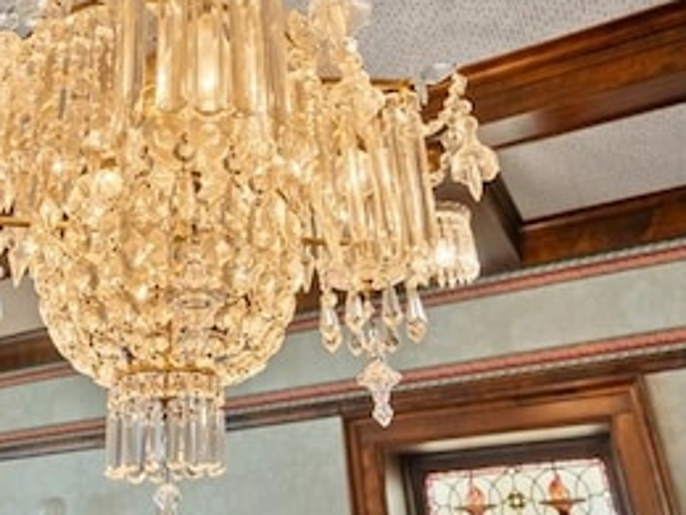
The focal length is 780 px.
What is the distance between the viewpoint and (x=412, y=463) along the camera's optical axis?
3.27 m

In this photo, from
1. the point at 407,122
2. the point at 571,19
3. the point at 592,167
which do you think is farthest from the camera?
the point at 592,167

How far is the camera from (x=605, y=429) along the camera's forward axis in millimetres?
2958

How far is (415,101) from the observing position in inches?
51.7

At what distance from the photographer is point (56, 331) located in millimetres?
1165

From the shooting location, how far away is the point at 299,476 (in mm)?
3172

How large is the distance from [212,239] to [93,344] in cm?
25

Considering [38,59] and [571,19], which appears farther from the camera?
[571,19]

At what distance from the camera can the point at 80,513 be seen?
3.55m

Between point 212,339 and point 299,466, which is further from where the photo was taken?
point 299,466

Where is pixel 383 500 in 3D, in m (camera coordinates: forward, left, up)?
(3.05, -0.13, -0.89)

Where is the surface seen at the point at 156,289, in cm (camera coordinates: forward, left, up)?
(103, 25, -4)

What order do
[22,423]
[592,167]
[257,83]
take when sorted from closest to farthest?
[257,83], [592,167], [22,423]

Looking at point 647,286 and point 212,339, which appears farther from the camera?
point 647,286

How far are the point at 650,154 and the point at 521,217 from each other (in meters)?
0.55

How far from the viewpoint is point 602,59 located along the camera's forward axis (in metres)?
1.92

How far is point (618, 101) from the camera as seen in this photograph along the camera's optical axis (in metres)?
1.96

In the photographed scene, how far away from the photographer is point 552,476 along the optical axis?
10.0 ft

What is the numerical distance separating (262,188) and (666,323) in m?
2.14

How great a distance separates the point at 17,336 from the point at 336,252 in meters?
3.17

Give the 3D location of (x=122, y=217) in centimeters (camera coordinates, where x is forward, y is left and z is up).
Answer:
(102, 30, 5)

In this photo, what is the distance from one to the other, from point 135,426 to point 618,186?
2.16 meters

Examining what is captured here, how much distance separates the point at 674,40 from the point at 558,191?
1007 millimetres
